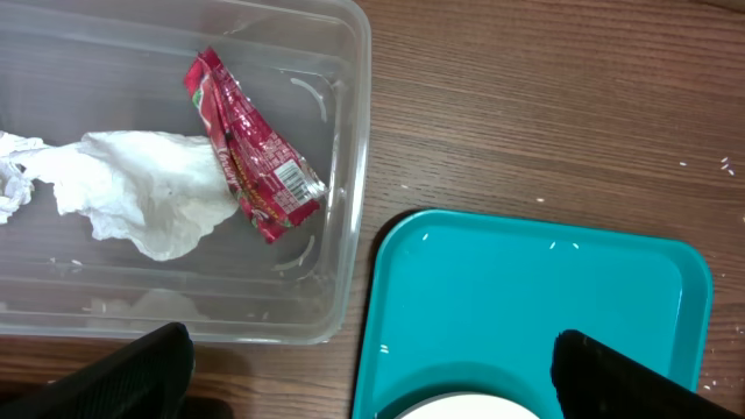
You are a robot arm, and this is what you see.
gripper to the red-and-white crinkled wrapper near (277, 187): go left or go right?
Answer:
The red-and-white crinkled wrapper near (277, 187)? left.
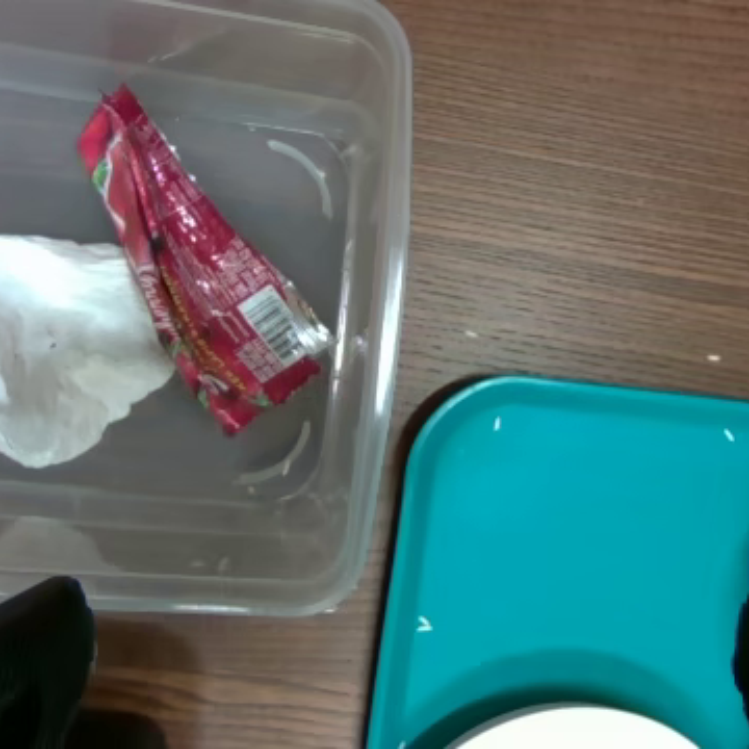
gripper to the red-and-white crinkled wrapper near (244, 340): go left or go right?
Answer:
The red-and-white crinkled wrapper near (244, 340)? left.
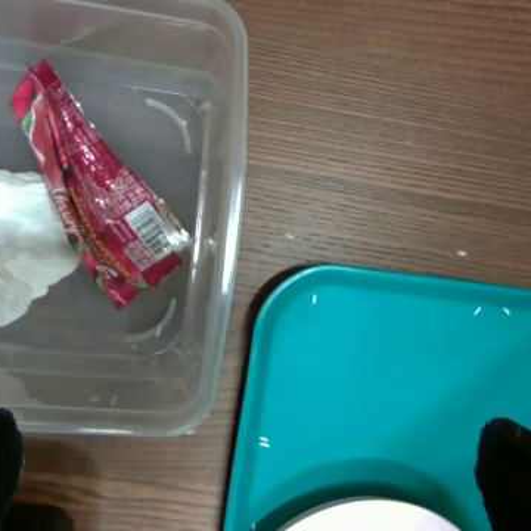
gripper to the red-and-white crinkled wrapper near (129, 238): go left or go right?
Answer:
The red-and-white crinkled wrapper near (129, 238)? left.
